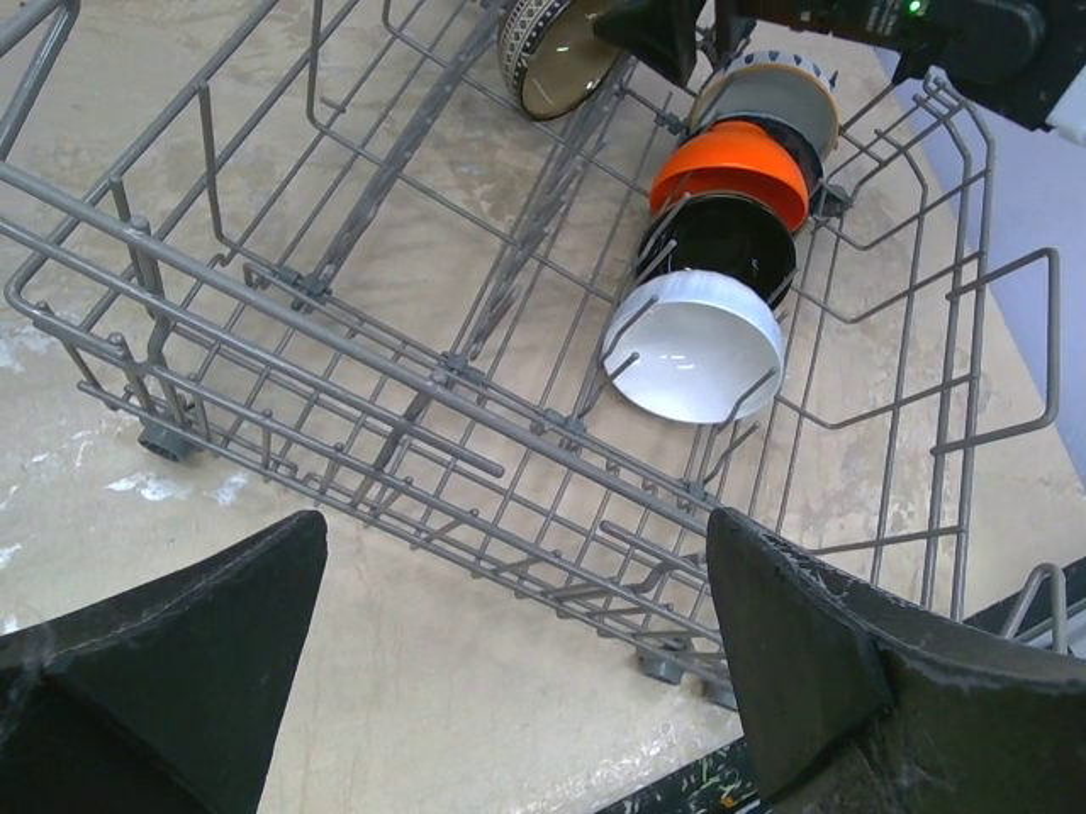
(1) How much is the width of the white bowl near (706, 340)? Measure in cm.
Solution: 11.7 cm
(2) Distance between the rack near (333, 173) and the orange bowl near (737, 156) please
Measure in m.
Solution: 0.283 m
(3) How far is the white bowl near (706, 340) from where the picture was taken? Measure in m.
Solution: 0.453 m
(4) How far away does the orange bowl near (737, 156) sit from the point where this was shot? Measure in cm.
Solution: 44.3 cm
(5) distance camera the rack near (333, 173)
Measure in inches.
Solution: 18.5 in
